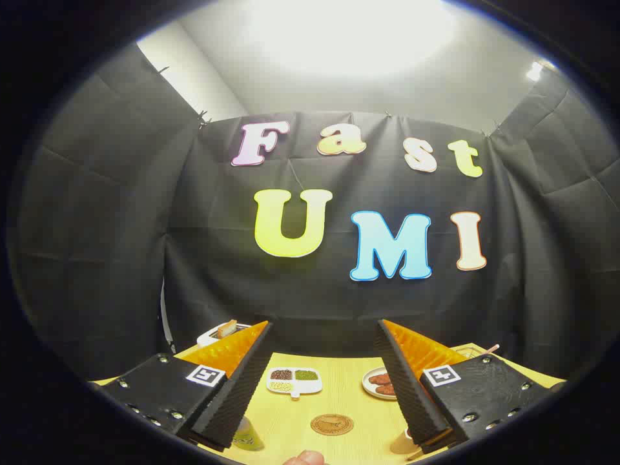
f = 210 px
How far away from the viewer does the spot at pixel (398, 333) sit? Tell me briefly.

About 115 millimetres from the camera.

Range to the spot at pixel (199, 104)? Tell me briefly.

The spot at pixel (199, 104) sits about 1164 millimetres away.

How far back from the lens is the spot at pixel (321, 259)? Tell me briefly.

Depth: 746 millimetres.

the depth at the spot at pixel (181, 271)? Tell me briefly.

I'd estimate 761 millimetres.

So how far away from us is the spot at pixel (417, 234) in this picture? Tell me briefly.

I'd estimate 737 millimetres.

